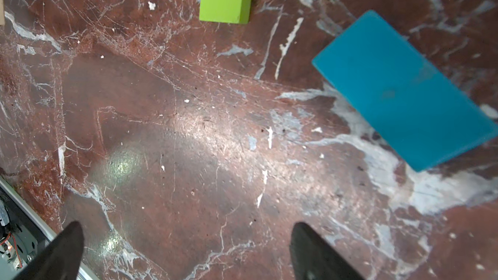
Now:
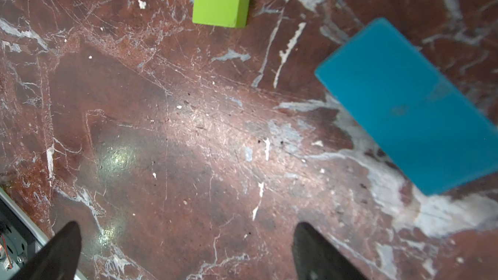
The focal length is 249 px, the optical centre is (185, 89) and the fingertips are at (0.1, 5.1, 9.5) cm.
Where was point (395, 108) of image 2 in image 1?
[386, 92]
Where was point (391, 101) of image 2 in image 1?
[381, 86]
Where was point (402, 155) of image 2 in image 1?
[394, 136]
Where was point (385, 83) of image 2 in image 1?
[376, 69]
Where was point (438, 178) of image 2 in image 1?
[426, 155]
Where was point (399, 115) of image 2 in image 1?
[389, 98]
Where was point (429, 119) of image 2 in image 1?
[416, 101]
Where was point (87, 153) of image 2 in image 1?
[98, 150]
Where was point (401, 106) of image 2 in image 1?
[391, 90]
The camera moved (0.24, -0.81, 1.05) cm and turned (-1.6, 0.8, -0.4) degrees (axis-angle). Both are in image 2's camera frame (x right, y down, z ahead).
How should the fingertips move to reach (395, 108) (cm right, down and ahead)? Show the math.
Same point in image 1: (386, 92)
Lens distortion: small
Without the rotation = (386, 92) rotated by (1.6, -0.8, 0.4) degrees = (380, 86)
Shift in y = 86 − 108 = -22 px
Pixels from centre = 86 − 89 = -3 px
Depth = (focal length × move down − pixels from centre × move ahead) / shift = (249 × (-0.81) − (-3) × 1.05) / (-22) = (-201.69 − (-3.15)) / (-22) = -198.54 / (-22) = 9.0 cm
Right of the camera = (x − centre x) × depth / focal length = (395 − 185) × 9.0 / 249 = 7.6 cm
Down from the camera = (y − centre y) × depth / focal length = (108 − 89) × 9.0 / 249 = 0.7 cm
Offset = (right, down, depth) − fingertips = (7.6, 0.7, 9.0) − (0.1, 5.1, 9.5) = (7.5, -4.4, -0.5) cm
Would the fingertips close on that exact spot? no
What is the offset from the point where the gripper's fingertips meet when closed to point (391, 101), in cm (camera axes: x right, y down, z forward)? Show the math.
Same point in image 1: (381, 86)
Lens distortion: small, but non-square pixels can throw off triangulation
Depth by eye ≈ 9.5 cm
Right of the camera = (x − centre x) × depth / focal length = (391 − 185) × 9.5 / 249 = 7.9 cm
Down from the camera = (y − centre y) × depth / focal length = (101 − 89) × 9.5 / 249 = 0.5 cm
Offset = (right, down, depth) − fingertips = (7.9, 0.5, 9.5) − (0.1, 5.1, 9.5) = (7.8, -4.6, 0.0) cm
Would the fingertips close on that exact spot? no
